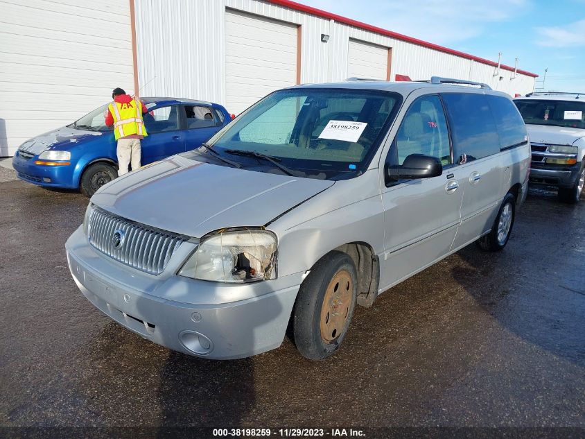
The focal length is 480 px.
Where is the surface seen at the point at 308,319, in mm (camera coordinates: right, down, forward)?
(95, 580, 2766)

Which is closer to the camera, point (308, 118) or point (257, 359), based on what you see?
point (257, 359)

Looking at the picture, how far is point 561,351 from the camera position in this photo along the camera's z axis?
3.35 m

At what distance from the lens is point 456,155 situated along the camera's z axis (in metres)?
4.11

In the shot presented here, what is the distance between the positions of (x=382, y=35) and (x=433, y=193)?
711 inches

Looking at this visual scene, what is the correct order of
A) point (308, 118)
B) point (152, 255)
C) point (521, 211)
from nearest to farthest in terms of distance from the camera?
point (152, 255)
point (308, 118)
point (521, 211)

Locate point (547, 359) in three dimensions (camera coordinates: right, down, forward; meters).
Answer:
(1.73, 0.95, 3.23)

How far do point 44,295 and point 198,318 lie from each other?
2232 millimetres

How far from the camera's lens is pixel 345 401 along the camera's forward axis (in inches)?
106

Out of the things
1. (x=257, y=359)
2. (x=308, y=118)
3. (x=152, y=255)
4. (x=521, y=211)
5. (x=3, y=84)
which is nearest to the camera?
(x=152, y=255)

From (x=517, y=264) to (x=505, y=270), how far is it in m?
0.28

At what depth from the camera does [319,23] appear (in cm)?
1706

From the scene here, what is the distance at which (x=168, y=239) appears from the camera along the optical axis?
8.51ft

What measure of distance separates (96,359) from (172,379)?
0.58 metres

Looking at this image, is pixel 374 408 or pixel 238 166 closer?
pixel 374 408

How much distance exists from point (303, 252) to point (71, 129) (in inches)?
283

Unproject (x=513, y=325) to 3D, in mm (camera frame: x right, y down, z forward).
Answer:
(1737, 832, 3732)

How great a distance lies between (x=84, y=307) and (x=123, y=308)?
1336 mm

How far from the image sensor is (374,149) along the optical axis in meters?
3.27

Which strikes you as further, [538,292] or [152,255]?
[538,292]

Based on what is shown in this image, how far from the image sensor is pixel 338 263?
2887 millimetres

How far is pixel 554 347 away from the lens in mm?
3404

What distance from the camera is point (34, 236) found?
18.5ft
